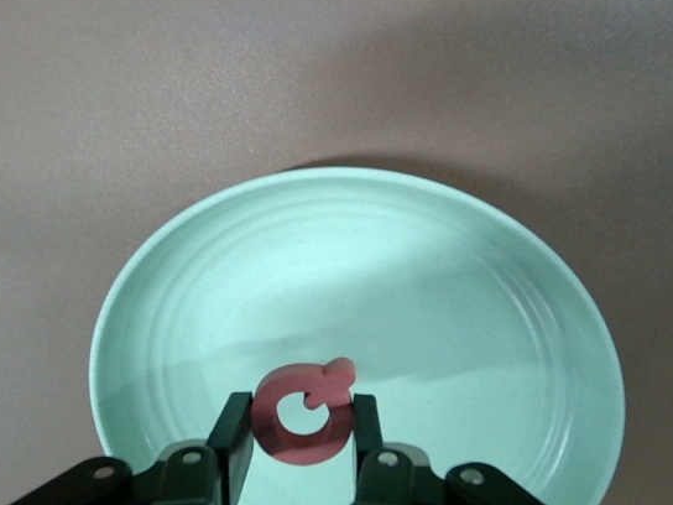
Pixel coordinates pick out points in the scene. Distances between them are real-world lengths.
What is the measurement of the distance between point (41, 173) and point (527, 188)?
18.6 centimetres

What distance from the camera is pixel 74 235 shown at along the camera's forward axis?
19.6 cm

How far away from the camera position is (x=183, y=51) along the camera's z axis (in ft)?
0.551

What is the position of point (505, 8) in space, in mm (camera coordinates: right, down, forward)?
(54, -78, 154)

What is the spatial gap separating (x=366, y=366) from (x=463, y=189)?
0.080m

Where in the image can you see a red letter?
(300, 415)

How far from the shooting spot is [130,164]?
0.183 meters

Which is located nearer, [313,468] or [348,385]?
[348,385]

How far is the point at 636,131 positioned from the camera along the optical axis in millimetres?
161

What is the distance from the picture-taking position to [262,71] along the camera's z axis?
0.549ft

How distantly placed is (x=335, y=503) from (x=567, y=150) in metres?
0.178

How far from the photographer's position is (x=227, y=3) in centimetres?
16.2

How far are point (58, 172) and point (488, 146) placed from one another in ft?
0.538

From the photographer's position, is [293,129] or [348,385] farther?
[293,129]

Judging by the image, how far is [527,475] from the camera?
0.642 ft

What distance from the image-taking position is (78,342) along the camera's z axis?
21.2 cm

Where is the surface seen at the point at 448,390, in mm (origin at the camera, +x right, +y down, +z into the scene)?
(45, 56, 195)

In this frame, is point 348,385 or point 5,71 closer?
point 348,385
